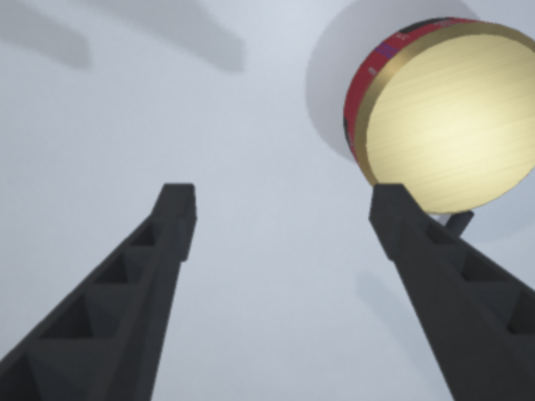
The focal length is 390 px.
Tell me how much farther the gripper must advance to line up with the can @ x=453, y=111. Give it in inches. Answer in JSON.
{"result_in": 1.7}
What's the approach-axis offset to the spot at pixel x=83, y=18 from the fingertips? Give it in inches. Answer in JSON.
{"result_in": 3.3}
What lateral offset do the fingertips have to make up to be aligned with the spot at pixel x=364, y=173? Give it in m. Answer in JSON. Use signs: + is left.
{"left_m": -0.040}
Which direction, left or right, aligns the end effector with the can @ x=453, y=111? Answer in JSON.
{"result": "right"}
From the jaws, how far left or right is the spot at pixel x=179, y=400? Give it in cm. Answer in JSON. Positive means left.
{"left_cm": 6.5}
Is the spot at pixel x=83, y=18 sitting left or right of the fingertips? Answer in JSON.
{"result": "left"}
